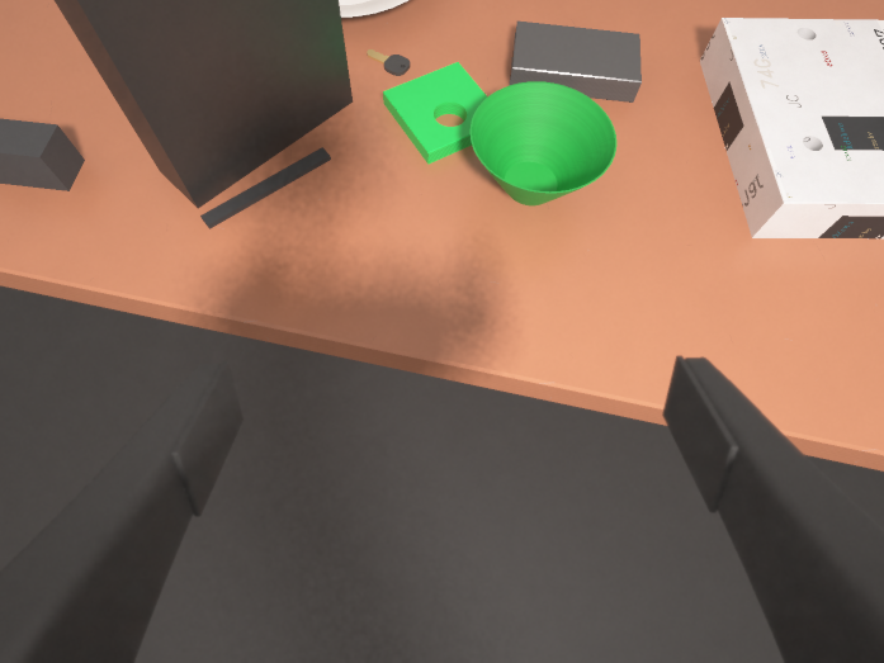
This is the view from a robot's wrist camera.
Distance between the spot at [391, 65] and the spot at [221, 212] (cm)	18
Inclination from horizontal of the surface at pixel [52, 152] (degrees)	90
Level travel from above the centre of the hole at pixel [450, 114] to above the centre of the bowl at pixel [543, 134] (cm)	8
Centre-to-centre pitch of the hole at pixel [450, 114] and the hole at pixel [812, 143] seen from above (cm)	24
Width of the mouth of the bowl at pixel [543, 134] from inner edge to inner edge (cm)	9
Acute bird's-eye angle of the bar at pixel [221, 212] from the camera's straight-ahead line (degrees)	47
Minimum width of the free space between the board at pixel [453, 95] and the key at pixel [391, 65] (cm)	2
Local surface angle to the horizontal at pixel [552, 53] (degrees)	0
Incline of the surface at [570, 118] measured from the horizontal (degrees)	61
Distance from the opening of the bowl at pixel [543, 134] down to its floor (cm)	5
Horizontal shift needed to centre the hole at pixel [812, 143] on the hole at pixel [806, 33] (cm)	11
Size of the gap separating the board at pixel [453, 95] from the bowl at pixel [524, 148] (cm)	2
